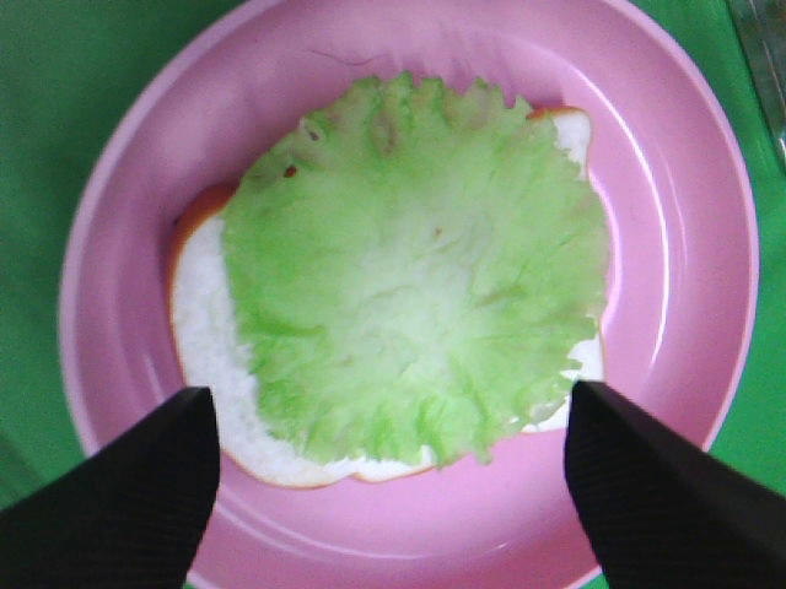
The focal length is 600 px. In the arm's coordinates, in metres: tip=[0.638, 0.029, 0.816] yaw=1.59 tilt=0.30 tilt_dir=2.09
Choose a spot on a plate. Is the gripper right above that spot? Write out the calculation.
Plate: pixel (470, 524)
Spot straight below the gripper: (339, 342)
Offset right in the image ≈ 0.053 m
Offset up in the image ≈ -0.081 m
Image right, in the arm's axes = (cos(yaw), sin(yaw)) = (cos(1.59), sin(1.59)) = (-0.019, 1.000)
Image up, in the arm's axes = (-sin(yaw), cos(yaw)) = (-1.000, -0.019)
Move = offset right × image right + offset up × image up = 0.053 × (-0.019, 1.000) + (-0.081) × (-1.000, -0.019) = (0.080, 0.055) m
New position = tip + move = (0.638, 0.029) + (0.080, 0.055) = (0.718, 0.084) m
Distance to move = √(0.080² + 0.055²) = 0.097 m
Lined up (within 0.02 m)? 0.097 ≥ 0.02, so no
